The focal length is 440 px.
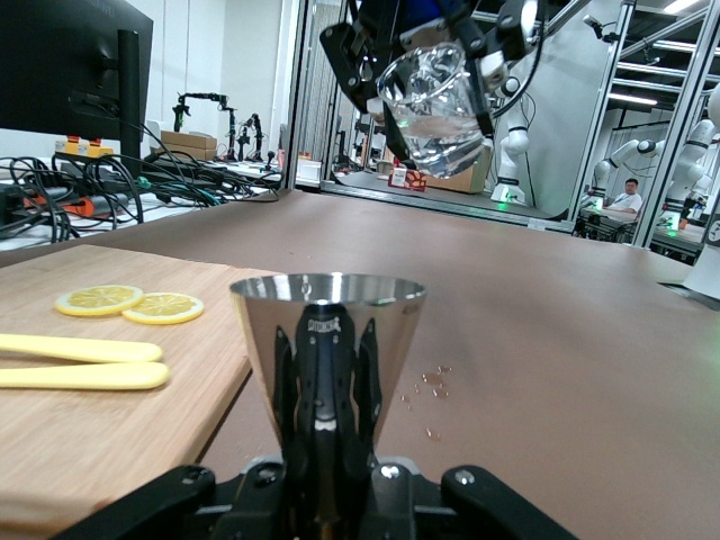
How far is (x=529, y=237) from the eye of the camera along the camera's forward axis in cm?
123.2

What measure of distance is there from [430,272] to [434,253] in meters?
0.16

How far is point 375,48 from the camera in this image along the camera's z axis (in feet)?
1.27

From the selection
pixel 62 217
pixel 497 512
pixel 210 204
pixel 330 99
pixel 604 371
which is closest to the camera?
pixel 497 512

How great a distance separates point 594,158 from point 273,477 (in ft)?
7.25

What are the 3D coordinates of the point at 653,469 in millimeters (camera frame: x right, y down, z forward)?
(176, 118, 262)

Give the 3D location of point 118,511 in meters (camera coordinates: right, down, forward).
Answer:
(-0.057, 0.055, 0.100)

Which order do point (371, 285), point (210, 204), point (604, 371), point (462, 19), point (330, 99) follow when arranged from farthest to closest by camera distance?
point (330, 99), point (210, 204), point (604, 371), point (462, 19), point (371, 285)

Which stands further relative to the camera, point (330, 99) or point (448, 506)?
point (330, 99)

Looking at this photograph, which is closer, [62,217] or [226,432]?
[226,432]

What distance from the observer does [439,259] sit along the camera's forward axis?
0.75m

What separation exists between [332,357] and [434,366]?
0.27 meters

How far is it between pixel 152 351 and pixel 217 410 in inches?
2.35

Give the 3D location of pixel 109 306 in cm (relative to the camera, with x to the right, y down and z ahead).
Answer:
(-18.2, 2.3, 31.0)

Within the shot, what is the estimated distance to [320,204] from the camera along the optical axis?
4.089 feet

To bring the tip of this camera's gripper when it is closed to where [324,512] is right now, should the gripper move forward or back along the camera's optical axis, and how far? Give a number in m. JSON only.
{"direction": "back", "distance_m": 0.055}

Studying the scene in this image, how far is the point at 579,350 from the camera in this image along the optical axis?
0.43 metres

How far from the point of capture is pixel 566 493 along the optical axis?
9.07 inches

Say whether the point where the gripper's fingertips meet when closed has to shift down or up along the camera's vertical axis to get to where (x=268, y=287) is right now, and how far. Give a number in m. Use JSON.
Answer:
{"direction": "up", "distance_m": 0.058}

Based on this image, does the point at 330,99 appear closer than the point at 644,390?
No

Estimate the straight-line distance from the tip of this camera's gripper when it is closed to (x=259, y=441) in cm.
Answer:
8.6

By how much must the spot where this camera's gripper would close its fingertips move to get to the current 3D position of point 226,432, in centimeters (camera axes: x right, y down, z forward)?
(-6.4, 2.3, 7.0)

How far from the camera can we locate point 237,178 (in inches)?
49.88

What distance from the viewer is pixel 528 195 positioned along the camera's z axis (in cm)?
260.3

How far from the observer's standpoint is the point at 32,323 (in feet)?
0.92

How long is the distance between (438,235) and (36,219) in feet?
2.43

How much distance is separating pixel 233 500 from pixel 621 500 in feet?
0.73
